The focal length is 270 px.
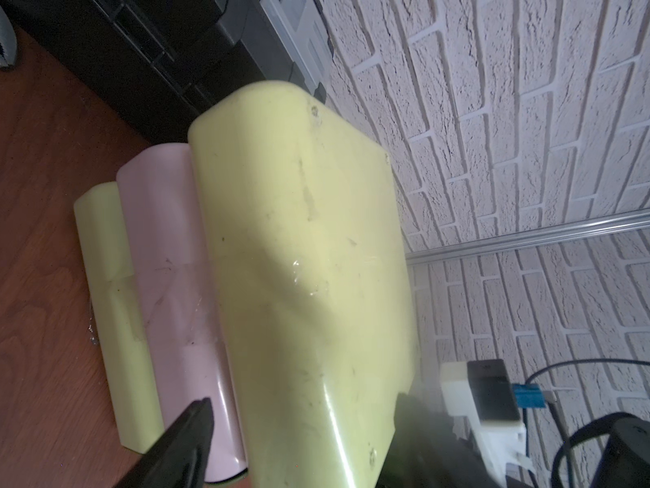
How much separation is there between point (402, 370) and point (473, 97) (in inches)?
18.81

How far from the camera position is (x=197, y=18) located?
198mm

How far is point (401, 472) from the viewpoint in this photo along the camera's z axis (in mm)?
167

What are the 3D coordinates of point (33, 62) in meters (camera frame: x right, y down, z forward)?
(-0.255, -0.149, 0.225)

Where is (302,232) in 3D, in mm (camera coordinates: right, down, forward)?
(-11, -5, 127)

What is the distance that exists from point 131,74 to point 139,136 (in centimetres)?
7.8

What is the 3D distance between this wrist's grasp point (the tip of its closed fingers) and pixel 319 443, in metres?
0.05

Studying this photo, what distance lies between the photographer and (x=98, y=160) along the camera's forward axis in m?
0.25

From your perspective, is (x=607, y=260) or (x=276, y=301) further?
(x=607, y=260)

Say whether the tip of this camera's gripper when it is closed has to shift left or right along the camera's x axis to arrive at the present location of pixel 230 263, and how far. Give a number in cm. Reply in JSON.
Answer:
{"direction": "left", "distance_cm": 4.2}

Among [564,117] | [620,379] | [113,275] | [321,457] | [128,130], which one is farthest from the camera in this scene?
[620,379]

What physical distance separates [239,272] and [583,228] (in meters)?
0.89

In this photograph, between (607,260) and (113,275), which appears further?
(607,260)

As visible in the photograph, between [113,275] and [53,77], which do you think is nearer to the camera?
[113,275]

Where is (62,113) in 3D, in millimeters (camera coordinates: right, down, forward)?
(-241, -112, 236)

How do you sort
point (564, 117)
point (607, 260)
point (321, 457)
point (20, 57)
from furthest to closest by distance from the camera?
1. point (607, 260)
2. point (564, 117)
3. point (20, 57)
4. point (321, 457)

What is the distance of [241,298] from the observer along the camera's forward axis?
13.4 centimetres

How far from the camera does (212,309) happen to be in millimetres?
155

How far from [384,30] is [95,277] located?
489mm

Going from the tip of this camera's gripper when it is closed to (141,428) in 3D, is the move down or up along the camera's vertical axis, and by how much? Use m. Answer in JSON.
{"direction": "down", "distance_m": 0.079}

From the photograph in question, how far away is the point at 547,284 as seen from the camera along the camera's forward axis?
0.71m

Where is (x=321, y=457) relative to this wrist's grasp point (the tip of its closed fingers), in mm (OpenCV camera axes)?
(4, 41, 32)

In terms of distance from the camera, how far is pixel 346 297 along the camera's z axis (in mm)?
144

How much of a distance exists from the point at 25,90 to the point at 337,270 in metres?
0.30

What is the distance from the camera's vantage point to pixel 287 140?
0.13 metres

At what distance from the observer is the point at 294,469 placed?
0.423ft
